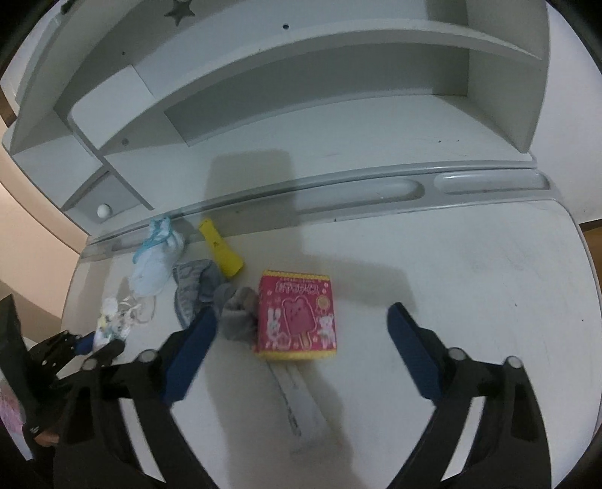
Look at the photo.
Operator: Tell me the distance from the viewpoint to the spot at pixel (197, 219).
Options: 227 millimetres | 111 millimetres | 54 millimetres | 27 millimetres
Robot: 227 millimetres
Operator: distance camera the spot at pixel (304, 107)
Options: 184 millimetres | 291 millimetres | 458 millimetres
Robot: 291 millimetres
Operator: What's the depth of the spot at pixel (222, 75) in this frame?
Options: 142 millimetres | 36 millimetres | 18 millimetres | 72 millimetres
Robot: 142 millimetres
Operator: Range to the spot at pixel (347, 313)?
Options: 97 millimetres | 138 millimetres
Robot: 138 millimetres
Operator: I'm wondering how far the spot at pixel (304, 107) is from the spot at pixel (197, 219).
Options: 215 millimetres | 108 millimetres | 55 millimetres
Robot: 215 millimetres
